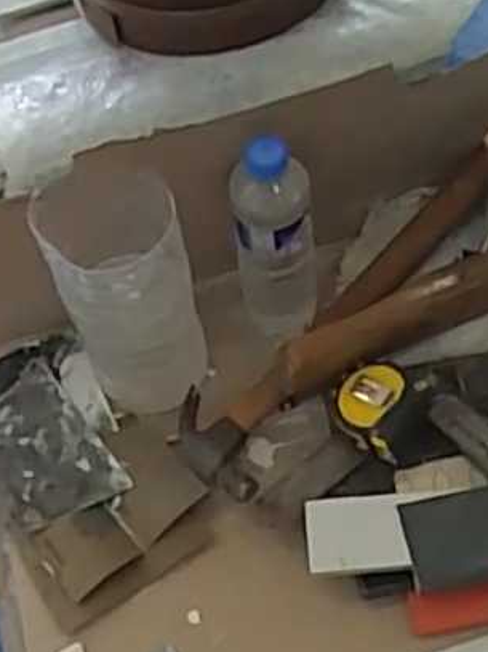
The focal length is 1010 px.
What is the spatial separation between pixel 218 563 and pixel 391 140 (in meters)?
0.374

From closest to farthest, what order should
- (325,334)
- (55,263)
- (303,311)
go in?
1. (55,263)
2. (325,334)
3. (303,311)

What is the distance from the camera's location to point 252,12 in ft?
2.459

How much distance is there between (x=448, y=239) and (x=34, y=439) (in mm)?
403

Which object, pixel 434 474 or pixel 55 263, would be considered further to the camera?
pixel 434 474

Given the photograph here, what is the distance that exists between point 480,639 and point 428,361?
241 millimetres

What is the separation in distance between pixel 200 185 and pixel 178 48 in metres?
0.100

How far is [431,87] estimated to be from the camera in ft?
2.574

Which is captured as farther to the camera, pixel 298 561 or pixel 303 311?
pixel 303 311

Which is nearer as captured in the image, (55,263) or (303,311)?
(55,263)

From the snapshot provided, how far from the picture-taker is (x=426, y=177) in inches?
36.06

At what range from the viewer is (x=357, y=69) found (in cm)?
73.2

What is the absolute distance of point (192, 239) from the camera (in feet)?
2.867

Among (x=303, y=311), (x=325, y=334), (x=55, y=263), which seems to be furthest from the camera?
(x=303, y=311)

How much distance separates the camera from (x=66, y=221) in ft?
2.502

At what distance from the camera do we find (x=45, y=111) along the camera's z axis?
2.456 feet

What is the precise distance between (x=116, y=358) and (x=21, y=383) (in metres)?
0.143

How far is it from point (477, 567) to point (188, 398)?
28.8 cm

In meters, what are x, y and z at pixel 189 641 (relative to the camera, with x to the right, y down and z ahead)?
(-0.043, 0.247, 0.783)

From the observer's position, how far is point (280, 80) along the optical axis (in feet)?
2.392

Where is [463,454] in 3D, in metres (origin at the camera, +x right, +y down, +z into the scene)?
(0.175, 0.102, 0.794)

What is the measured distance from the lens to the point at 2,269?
0.783 m

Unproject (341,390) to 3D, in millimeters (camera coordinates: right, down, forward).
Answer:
(79, 52, 810)
